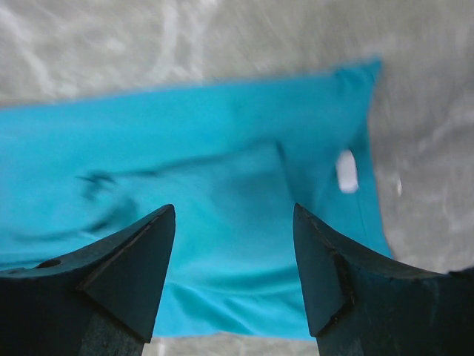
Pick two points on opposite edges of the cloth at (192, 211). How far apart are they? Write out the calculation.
Real span ≈ 20.3 cm
Edges: (186, 87), (198, 334)
Span in the image = √((198 − 186)² + (334 − 87)²) = 247 px
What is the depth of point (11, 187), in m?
0.240
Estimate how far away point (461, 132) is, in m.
0.192
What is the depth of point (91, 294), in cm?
7.0
